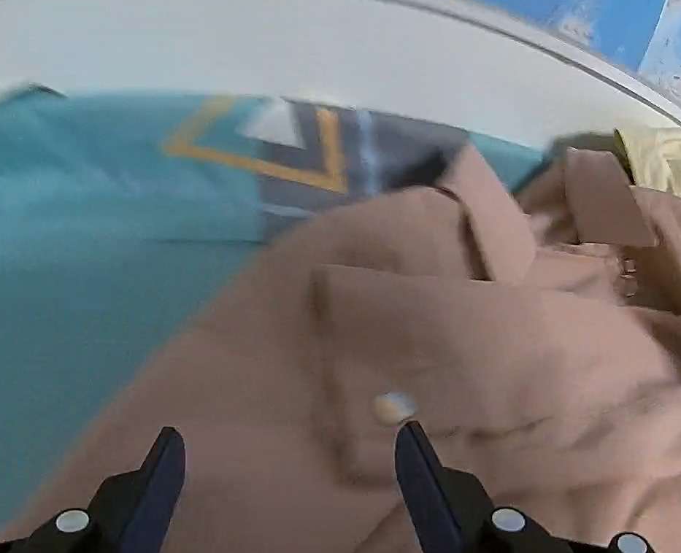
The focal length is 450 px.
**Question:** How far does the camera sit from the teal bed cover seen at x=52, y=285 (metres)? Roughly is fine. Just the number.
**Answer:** 0.22

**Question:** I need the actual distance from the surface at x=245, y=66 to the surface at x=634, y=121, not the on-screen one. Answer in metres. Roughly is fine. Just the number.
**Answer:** 0.38

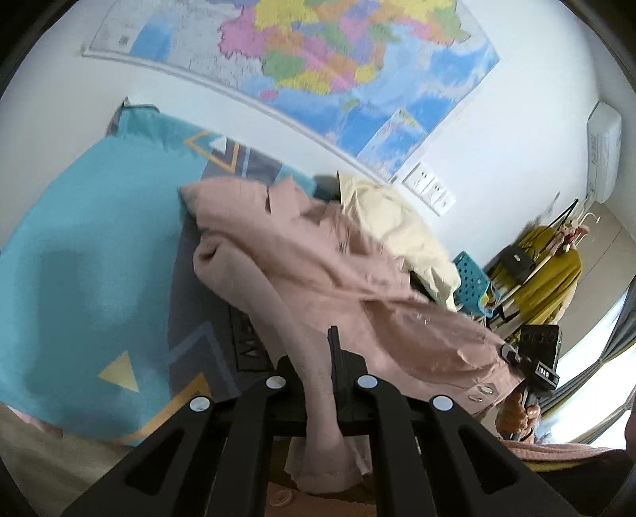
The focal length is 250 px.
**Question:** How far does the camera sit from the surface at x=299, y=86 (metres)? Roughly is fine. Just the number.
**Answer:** 0.42

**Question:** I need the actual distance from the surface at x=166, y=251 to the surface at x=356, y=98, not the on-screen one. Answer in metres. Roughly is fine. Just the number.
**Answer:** 0.52

